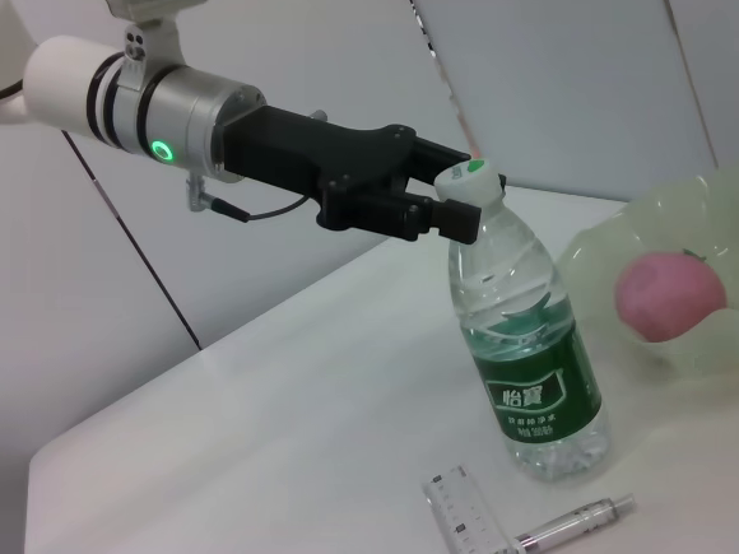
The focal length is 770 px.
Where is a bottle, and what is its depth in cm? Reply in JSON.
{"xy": [511, 302], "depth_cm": 38.8}
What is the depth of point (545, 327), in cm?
39.3
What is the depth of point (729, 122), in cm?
57.9
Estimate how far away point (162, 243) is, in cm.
85.2
